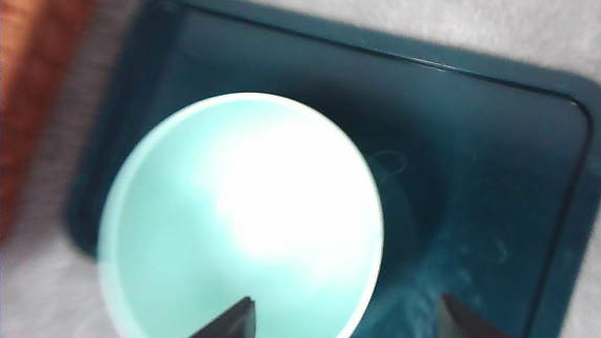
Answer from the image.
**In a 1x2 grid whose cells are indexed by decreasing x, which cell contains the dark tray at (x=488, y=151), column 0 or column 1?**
column 0

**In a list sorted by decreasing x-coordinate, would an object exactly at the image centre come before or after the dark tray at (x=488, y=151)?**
after

